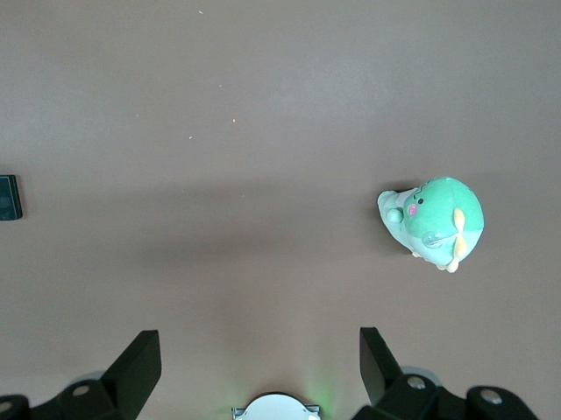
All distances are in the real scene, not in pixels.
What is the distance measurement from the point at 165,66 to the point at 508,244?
69.4 centimetres

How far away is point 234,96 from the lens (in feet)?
1.888

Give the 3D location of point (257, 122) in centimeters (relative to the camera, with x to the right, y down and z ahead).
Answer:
(-4.4, -15.3, 58.5)

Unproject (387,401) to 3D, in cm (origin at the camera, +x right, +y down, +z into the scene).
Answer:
(3.0, 5.4, 9.6)

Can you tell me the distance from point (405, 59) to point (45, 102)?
619 millimetres

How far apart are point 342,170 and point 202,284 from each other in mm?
346

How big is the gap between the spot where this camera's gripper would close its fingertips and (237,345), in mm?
576

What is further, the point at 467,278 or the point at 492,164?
the point at 467,278

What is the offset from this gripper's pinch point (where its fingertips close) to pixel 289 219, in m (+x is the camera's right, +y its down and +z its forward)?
(0.024, -0.045, 0.462)

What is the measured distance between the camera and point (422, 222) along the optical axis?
45.7cm

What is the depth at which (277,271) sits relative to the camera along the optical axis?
0.651 meters

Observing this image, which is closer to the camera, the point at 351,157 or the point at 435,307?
the point at 351,157

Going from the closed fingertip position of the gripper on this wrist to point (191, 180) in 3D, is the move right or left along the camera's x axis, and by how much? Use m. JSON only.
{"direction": "left", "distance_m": 0.154}

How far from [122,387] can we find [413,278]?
619 millimetres

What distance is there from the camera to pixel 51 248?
0.649m

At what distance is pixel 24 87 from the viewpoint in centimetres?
57.8

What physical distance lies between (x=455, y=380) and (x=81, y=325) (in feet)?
2.563

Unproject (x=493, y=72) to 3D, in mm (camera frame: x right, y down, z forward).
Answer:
(349, -232, 557)

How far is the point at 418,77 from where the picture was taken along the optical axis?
56.2 cm

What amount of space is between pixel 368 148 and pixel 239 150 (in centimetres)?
22.6

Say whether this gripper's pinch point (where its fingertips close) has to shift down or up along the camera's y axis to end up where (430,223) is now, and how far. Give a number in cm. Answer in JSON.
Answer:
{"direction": "up", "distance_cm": 4.4}

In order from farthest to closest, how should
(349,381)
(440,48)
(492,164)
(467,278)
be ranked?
1. (349,381)
2. (467,278)
3. (492,164)
4. (440,48)

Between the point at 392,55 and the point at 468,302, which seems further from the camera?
the point at 468,302

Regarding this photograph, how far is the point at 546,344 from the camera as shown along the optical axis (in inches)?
26.67

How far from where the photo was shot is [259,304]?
66.8 cm

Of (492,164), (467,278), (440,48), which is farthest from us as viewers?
(467,278)

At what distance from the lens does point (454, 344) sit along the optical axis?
0.681 meters
